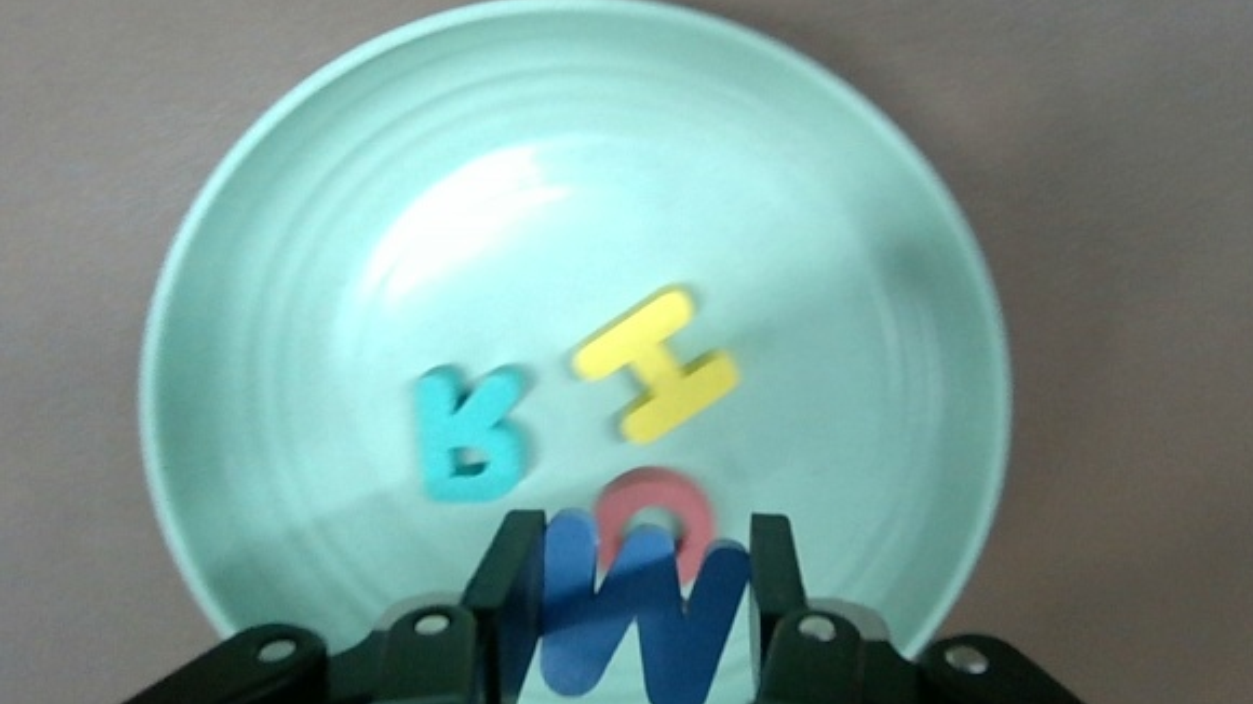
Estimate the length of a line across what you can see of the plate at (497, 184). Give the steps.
True span ≈ 19.1 cm
Edge pixels: (147, 322), (1001, 322)
Span in pixels = 1001 - 147 = 854 px
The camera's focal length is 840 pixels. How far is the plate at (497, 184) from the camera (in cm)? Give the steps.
Depth = focal length · true span / span in pixels = 840 · 19.1 / 854 = 18.8 cm
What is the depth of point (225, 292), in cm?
19.5
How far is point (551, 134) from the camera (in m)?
0.201
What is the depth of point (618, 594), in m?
0.145
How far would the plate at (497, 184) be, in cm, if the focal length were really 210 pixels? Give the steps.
Depth = focal length · true span / span in pixels = 210 · 19.1 / 854 = 4.7 cm
